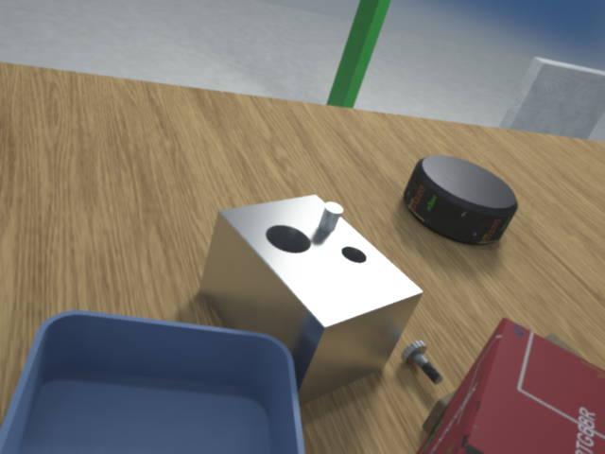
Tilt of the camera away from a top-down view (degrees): 58
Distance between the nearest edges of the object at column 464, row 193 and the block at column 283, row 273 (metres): 0.134
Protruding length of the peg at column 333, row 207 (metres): 0.012
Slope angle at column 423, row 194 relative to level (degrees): 90
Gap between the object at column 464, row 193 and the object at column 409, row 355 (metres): 0.138
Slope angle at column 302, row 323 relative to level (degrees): 90
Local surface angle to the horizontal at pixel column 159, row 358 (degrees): 90
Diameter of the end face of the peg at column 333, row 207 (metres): 0.009
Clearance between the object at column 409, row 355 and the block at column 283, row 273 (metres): 0.010
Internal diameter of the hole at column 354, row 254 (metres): 0.014
